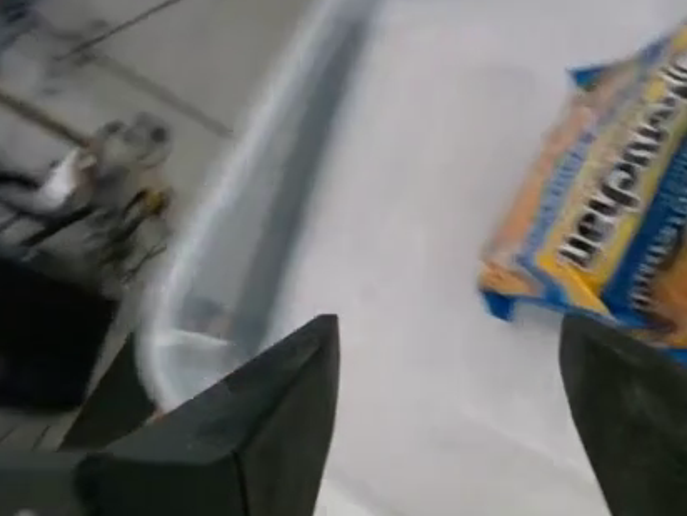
how far is it pixel [584, 57] to pixel [94, 247]
(in centimetres)
Answer: Close to 263.1 cm.
how far is it pixel [512, 451] to pixel [80, 431]
(in centimetres)
Answer: Close to 225.6 cm.
how far is it pixel [662, 79] to pixel [637, 378]
(in centimetres)
Answer: Close to 13.7 cm.
How far does the camera sit from pixel [235, 0] (centimetres)?
Answer: 269.1 cm from the camera.
